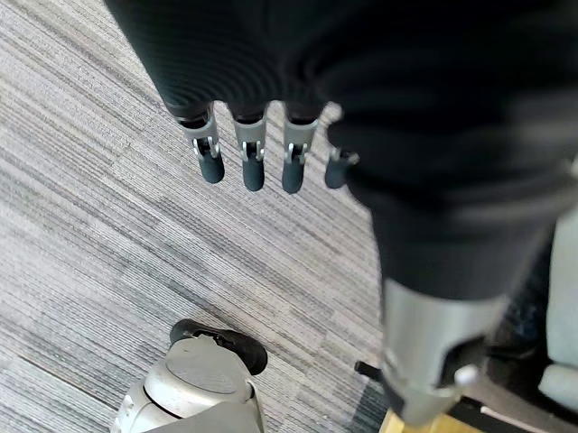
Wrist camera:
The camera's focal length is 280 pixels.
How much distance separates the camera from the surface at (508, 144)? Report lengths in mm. 46 millimeters
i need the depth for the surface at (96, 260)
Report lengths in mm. 477 millimeters
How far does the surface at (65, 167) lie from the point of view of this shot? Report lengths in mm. 482 millimeters
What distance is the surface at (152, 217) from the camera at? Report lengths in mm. 512 millimeters
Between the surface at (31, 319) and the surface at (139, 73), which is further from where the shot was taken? the surface at (139, 73)
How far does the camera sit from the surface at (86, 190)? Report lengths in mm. 487 millimeters
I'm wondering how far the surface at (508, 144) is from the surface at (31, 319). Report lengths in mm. 615 millimeters
